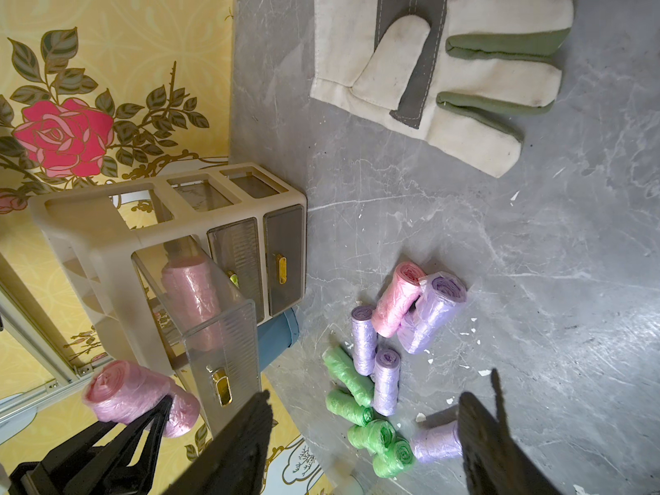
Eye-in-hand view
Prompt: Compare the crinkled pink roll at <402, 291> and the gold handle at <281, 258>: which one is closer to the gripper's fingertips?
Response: The crinkled pink roll.

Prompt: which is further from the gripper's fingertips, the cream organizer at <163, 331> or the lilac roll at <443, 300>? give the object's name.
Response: The cream organizer.

